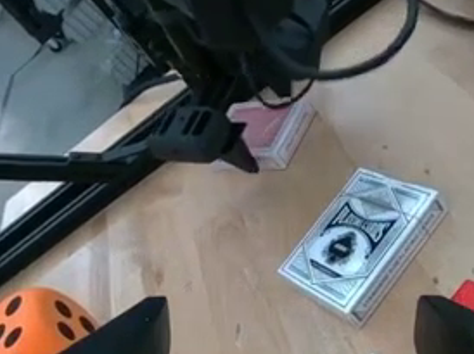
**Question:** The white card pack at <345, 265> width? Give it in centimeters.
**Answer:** The white card pack at <345, 265>: about 9.0 centimeters.

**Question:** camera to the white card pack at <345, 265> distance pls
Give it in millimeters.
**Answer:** 332 millimeters or so.

